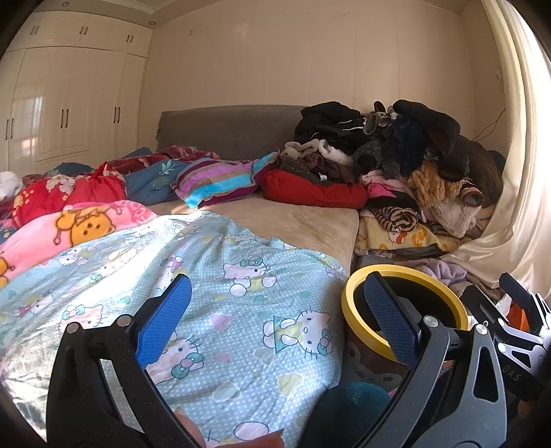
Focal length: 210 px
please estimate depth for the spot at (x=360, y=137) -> approximately 99.8cm
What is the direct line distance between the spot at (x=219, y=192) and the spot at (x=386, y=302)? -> approximately 82.7cm
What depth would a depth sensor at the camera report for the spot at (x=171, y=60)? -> approximately 190.9cm
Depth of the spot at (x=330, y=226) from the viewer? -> approximately 72.2cm
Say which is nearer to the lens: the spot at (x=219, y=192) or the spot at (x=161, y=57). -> the spot at (x=219, y=192)
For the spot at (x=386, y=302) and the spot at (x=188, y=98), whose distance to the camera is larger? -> the spot at (x=188, y=98)
